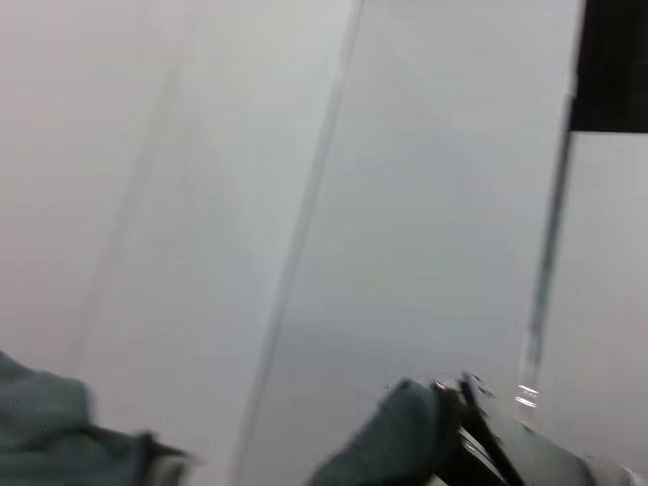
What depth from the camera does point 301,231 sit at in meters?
1.03

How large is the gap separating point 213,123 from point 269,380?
407mm

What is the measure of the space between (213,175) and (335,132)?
12.00 inches

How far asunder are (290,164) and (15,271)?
1.779 ft

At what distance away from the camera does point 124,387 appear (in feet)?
2.37

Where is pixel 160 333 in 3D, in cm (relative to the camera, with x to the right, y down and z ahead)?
(-19.6, 11.0, 77.5)

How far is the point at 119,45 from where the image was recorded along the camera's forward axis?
0.66 metres

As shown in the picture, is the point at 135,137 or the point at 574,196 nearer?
the point at 135,137

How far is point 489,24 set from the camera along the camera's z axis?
1051 millimetres

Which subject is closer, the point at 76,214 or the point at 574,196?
the point at 76,214

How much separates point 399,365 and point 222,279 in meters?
0.29

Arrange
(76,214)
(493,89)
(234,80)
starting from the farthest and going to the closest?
(493,89)
(234,80)
(76,214)

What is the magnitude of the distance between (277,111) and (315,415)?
1.565 feet

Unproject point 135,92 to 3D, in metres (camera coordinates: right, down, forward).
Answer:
(-0.203, -0.171, 0.692)

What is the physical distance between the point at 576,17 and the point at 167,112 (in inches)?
27.32

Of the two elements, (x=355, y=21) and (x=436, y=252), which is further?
(x=355, y=21)

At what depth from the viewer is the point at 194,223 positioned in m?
0.82

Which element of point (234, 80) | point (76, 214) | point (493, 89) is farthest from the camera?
point (493, 89)

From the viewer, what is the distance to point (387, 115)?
1.05 m

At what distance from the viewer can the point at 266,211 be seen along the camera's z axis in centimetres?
98.2

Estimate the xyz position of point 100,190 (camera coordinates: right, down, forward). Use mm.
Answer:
(-230, -59, 659)

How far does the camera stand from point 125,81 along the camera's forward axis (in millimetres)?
676

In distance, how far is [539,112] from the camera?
3.226 feet
